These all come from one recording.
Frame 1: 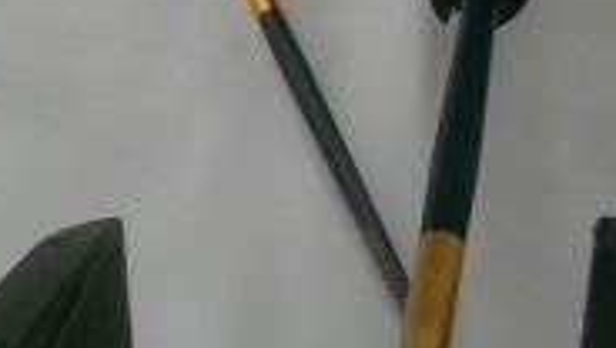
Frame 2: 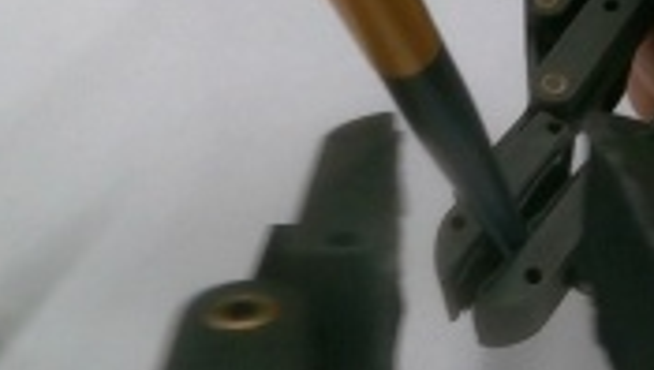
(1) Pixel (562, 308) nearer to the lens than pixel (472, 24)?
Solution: yes
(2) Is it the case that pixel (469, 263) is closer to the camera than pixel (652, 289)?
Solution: no
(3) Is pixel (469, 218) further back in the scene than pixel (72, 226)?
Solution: no
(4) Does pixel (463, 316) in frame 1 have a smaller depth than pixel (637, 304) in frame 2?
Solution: no
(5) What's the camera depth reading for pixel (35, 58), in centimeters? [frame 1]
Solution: 21.1
